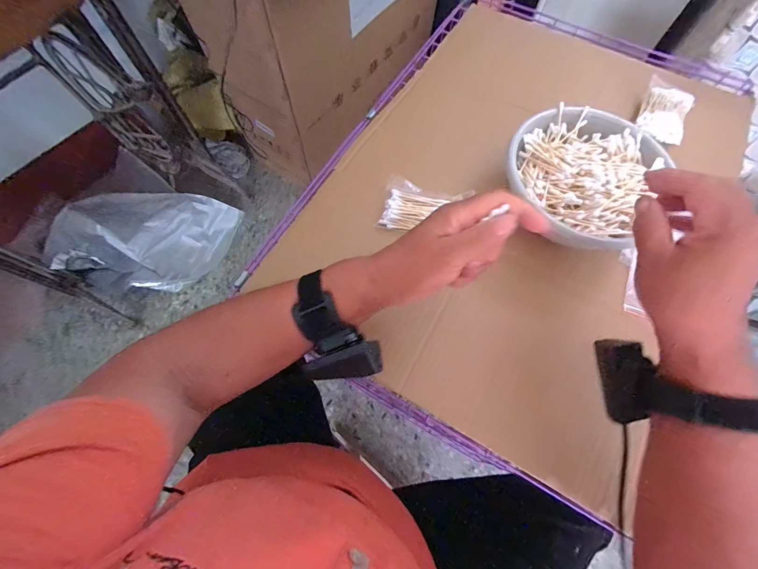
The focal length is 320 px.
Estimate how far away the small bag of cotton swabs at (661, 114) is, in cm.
46.3
